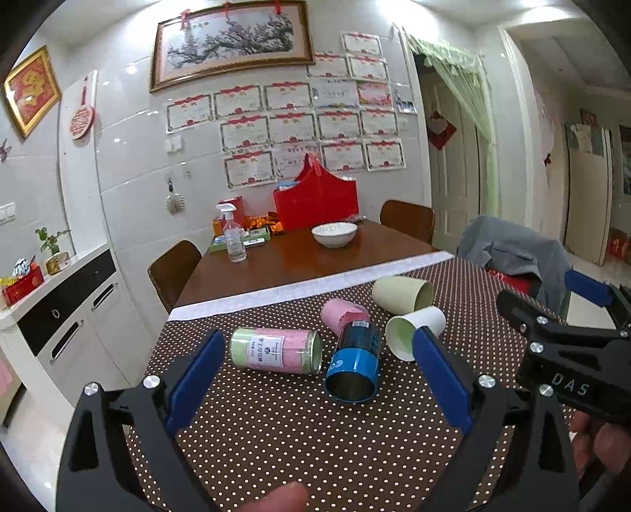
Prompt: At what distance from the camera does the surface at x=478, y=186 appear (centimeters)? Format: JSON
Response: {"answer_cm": 192.9}

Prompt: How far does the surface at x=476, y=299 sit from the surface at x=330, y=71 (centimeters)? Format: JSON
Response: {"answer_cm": 144.7}

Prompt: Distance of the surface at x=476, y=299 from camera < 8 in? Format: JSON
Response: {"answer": false}

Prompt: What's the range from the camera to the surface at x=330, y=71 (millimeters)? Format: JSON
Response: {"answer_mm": 1132}

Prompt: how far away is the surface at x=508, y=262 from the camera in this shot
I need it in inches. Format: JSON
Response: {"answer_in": 25.7}

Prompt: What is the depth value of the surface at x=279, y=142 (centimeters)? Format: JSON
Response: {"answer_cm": 122.4}

